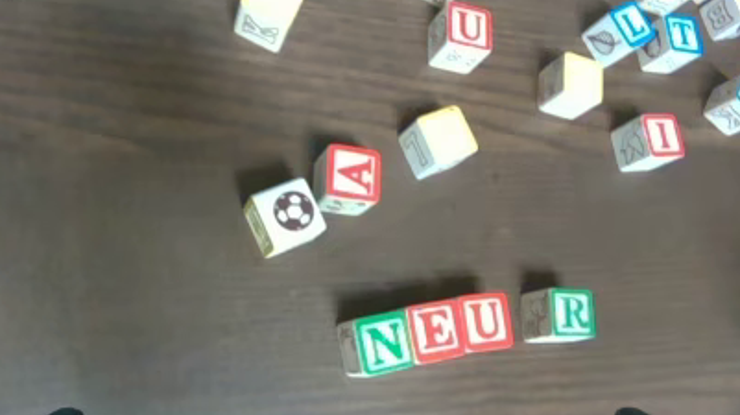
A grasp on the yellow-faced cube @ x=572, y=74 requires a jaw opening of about 3.9 centimeters.
